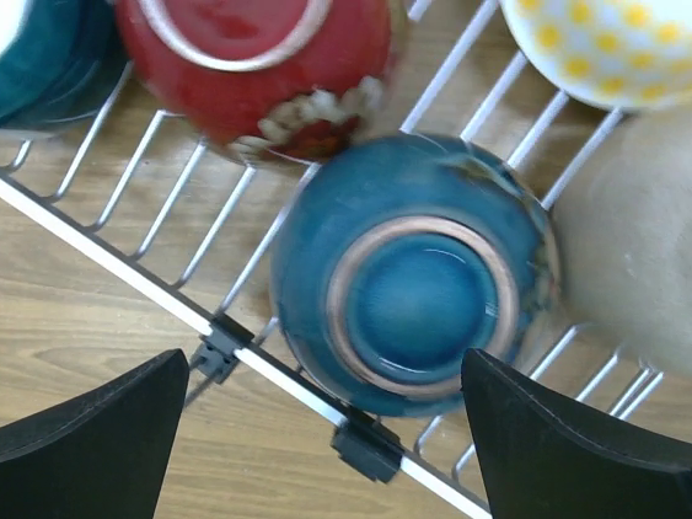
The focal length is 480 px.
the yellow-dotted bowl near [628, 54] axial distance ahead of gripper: 3.7 in.
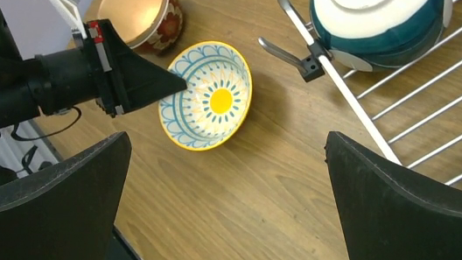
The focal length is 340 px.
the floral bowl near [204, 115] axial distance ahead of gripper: 6.7 in.
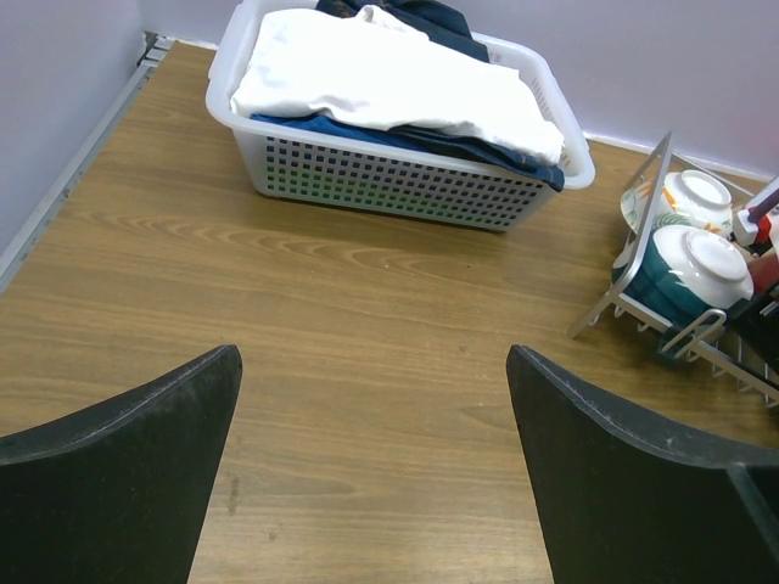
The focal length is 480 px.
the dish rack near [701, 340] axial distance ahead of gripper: 5.4 in.
